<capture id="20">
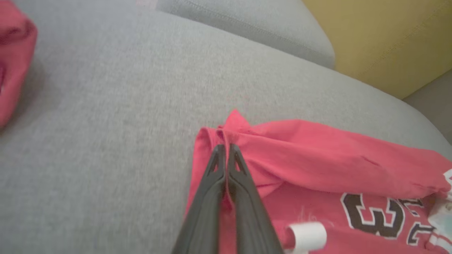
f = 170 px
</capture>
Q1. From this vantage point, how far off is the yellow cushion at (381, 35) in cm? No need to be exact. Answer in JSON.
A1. {"result_cm": 48}

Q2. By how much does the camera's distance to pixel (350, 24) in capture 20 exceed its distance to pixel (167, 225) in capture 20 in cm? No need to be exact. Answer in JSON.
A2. {"result_cm": 46}

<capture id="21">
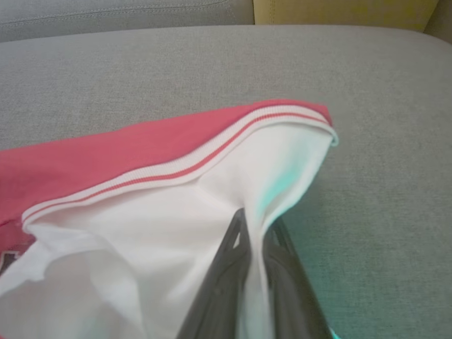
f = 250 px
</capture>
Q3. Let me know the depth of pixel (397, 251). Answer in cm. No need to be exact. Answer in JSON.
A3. {"result_cm": 15}

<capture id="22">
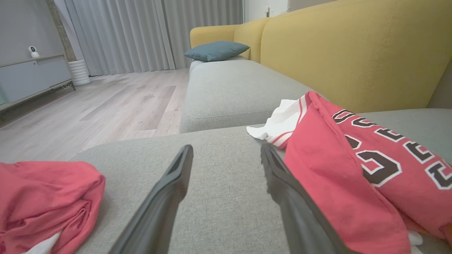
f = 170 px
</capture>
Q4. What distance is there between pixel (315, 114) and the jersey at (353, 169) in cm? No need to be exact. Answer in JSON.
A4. {"result_cm": 10}

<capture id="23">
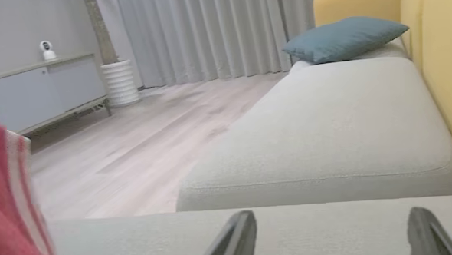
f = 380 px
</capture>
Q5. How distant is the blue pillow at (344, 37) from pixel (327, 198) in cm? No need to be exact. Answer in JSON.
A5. {"result_cm": 123}

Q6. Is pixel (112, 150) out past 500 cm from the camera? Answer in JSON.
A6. {"result": false}

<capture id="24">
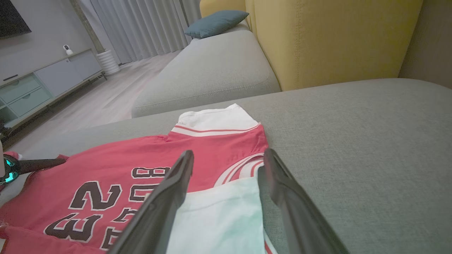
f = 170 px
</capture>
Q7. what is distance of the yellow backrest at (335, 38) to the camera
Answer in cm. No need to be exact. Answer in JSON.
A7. {"result_cm": 41}

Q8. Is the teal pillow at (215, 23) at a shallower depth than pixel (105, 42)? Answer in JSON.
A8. {"result": true}

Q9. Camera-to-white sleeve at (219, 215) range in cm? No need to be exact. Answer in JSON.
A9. {"result_cm": 18}

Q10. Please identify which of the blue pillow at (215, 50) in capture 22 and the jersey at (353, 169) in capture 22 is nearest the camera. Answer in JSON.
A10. {"result": "jersey"}

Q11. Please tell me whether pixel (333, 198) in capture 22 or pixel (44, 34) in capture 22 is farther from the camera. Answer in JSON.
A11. {"result": "pixel (44, 34) in capture 22"}

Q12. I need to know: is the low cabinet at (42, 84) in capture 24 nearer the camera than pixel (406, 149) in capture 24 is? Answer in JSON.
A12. {"result": false}

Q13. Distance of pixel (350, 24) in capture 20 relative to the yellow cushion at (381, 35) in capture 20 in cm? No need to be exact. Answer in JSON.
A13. {"result_cm": 13}

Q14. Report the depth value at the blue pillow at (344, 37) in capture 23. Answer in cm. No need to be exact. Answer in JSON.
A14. {"result_cm": 169}

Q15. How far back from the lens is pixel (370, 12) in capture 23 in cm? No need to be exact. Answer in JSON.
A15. {"result_cm": 266}

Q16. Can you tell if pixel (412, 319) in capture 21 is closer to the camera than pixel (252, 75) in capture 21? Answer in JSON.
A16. {"result": true}

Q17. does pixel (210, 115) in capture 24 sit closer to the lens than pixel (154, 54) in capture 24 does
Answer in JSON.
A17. {"result": true}

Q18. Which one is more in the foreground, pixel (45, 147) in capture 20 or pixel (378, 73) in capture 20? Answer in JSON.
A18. {"result": "pixel (45, 147) in capture 20"}

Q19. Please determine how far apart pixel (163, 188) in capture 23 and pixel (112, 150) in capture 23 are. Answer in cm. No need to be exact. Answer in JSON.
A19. {"result_cm": 84}

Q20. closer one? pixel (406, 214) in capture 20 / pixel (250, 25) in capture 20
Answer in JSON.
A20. {"result": "pixel (406, 214) in capture 20"}

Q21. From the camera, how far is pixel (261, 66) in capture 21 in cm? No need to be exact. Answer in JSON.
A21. {"result_cm": 28}

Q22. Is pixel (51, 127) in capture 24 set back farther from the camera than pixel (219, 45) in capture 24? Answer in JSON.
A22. {"result": true}

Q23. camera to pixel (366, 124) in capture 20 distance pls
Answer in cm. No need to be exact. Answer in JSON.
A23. {"result_cm": 26}

